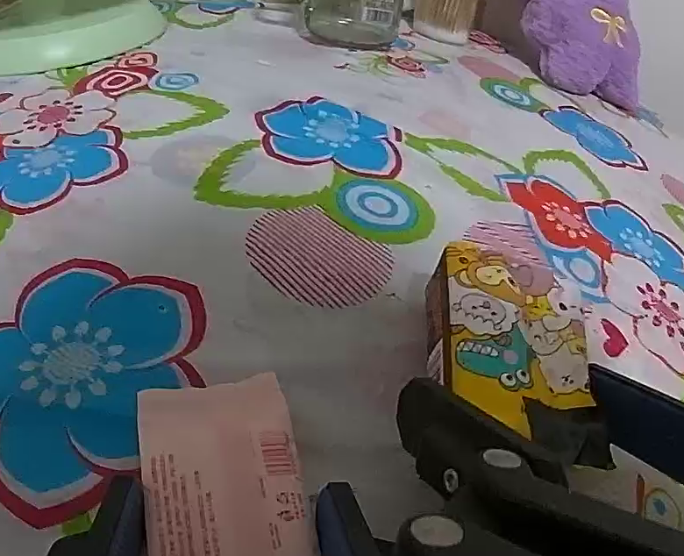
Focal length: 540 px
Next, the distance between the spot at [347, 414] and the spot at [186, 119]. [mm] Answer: 184 millimetres.
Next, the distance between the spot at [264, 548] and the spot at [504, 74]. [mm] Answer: 421 millimetres.
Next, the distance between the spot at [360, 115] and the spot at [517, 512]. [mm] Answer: 251 millimetres.
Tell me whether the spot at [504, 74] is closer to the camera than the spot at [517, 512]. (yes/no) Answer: No.
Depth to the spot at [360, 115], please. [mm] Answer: 291 millimetres.
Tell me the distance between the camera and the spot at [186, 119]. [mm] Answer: 262 millimetres.
